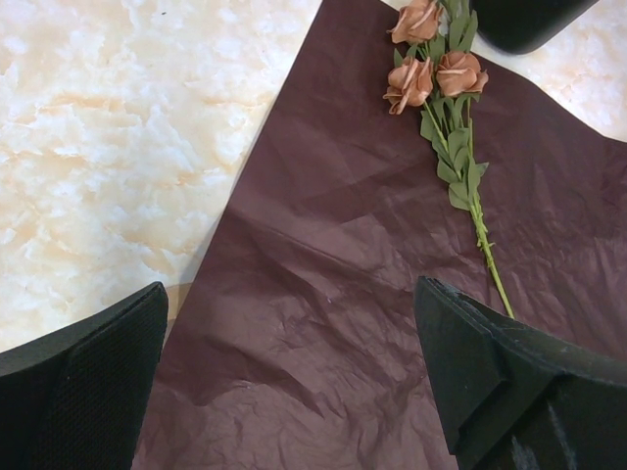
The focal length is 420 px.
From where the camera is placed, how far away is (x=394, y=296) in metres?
0.381

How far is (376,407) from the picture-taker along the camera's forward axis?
359 millimetres

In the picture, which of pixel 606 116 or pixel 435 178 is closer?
pixel 435 178

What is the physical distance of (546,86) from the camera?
18.57 inches

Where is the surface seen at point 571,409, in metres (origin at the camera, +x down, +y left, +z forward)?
(0.028, -0.041, 0.069)

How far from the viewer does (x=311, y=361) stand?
346 millimetres

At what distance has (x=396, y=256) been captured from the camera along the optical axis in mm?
388

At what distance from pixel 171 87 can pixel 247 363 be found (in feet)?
0.779

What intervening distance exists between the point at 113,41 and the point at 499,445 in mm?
387

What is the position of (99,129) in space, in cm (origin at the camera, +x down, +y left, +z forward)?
(-8.5, 17.3, 33.2)

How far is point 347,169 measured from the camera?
0.387 meters

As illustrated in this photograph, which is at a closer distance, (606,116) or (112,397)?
(112,397)

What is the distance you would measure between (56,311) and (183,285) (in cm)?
9.4

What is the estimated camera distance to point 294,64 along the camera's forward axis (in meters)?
0.389

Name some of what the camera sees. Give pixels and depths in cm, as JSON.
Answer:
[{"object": "black vase", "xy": [525, 20], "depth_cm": 41.7}]

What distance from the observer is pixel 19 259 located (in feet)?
0.990

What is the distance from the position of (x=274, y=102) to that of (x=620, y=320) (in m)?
0.419

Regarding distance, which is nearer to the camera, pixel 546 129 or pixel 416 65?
pixel 416 65
